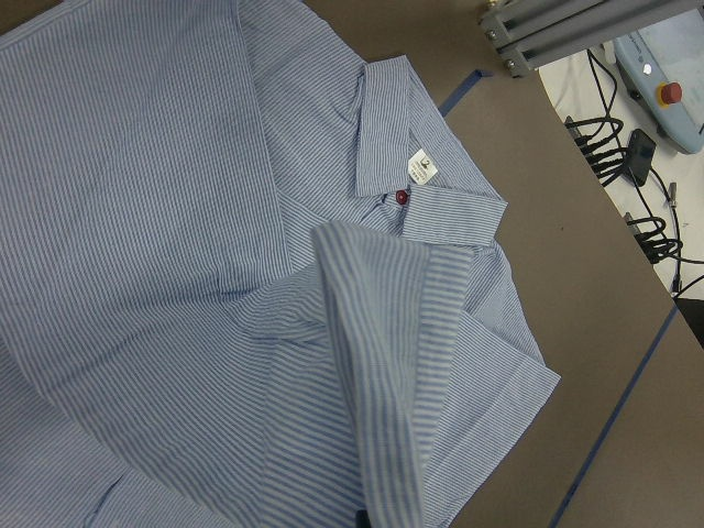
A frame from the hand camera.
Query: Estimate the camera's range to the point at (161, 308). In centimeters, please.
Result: 34.0 centimeters
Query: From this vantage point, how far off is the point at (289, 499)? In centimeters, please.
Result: 16.9 centimeters
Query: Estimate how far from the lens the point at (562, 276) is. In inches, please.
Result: 21.2 inches
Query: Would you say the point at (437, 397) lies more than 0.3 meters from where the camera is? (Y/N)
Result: N
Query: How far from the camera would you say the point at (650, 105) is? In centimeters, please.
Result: 73.3 centimeters
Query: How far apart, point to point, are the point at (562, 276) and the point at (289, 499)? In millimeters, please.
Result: 446 millimeters
